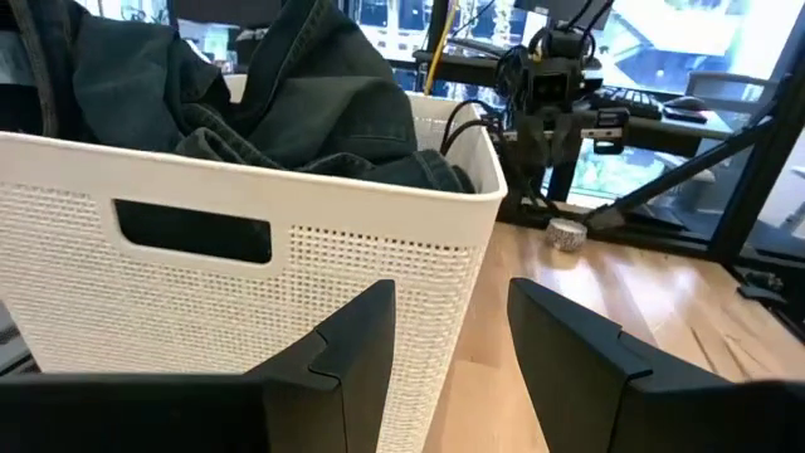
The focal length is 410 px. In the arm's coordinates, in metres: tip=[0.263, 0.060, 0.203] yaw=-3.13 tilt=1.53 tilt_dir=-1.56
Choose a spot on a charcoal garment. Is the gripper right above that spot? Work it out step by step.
Charcoal garment: pixel (132, 95)
Going straight down, the gripper lands: below the image
Gap right in the image: about -0.169 m
Gap up in the image: about 0.145 m
Image right, in the arm's axes = (cos(yaw), sin(yaw)) = (cos(-3.13), sin(-3.13)) = (-1.000, -0.012)
Image up, in the arm's axes = (-sin(yaw), cos(yaw)) = (0.012, -1.000)
Move = gap right * image right + gap up * image up = -0.169 * (-1.000, -0.012) + 0.145 * (0.012, -1.000) = (0.171, -0.143) m
Target = tip + move = (0.263, 0.060) + (0.171, -0.143) = (0.434, -0.083) m
Length of the move = sqrt(0.171^2 + (-0.143)^2) = 0.223 m
Lined up (within 0.02 m)? 0.223 >= 0.02, so no
